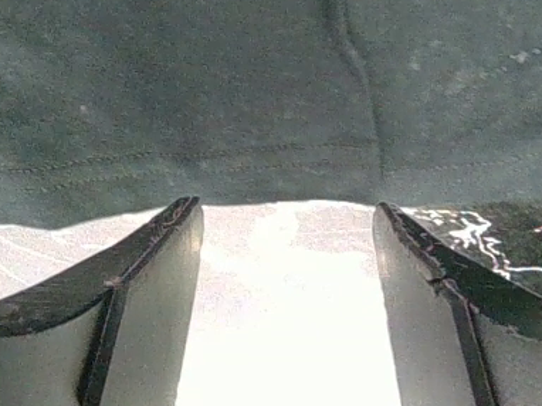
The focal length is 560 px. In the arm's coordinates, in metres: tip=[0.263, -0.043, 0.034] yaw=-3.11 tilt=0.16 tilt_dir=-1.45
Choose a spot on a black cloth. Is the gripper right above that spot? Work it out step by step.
Black cloth: pixel (118, 3)
Where the gripper would land: (291, 150)
Offset right in the image ~ -0.043 m
Offset up in the image ~ 0.049 m
Image right, in the arm's axes = (cos(yaw), sin(yaw)) = (cos(-3.11), sin(-3.11)) = (-1.000, -0.032)
Image up, in the arm's axes = (-sin(yaw), cos(yaw)) = (0.032, -1.000)
Move = offset right * image right + offset up * image up = -0.043 * (-1.000, -0.032) + 0.049 * (0.032, -1.000) = (0.045, -0.048) m
New position = tip + move = (0.263, -0.043) + (0.045, -0.048) = (0.308, -0.091) m
Length of the move = sqrt(0.045**2 + (-0.048)**2) = 0.066 m
Lined up (within 0.02 m)? 0.066 >= 0.02, so no
